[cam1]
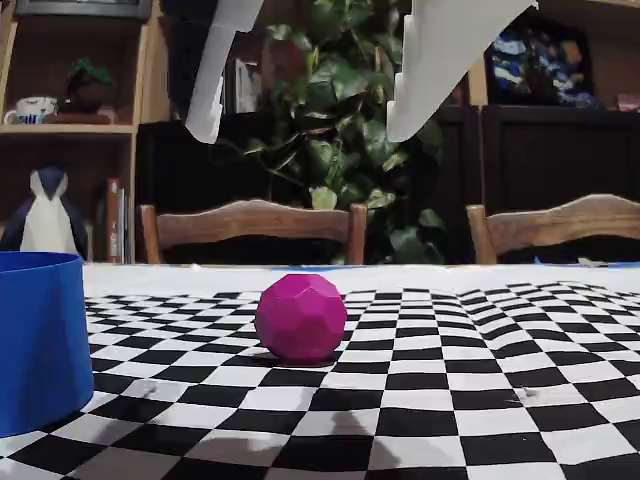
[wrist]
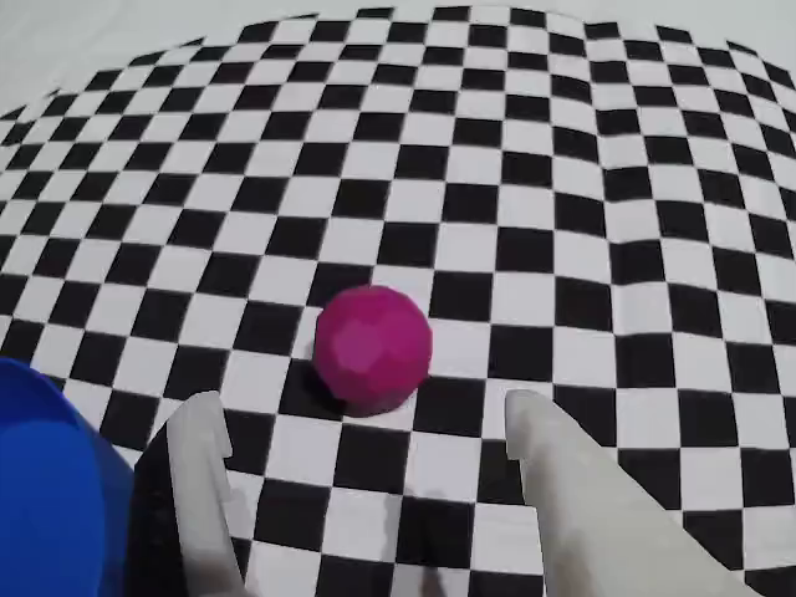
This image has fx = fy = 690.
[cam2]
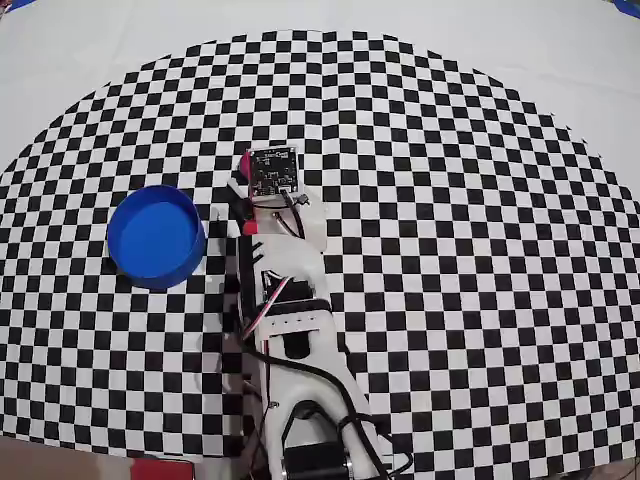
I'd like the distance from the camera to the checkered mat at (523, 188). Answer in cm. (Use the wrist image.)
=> About 25.1 cm.
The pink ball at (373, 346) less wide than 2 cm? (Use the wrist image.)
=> No.
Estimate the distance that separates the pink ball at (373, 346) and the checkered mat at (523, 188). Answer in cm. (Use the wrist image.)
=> The distance is about 10.4 cm.
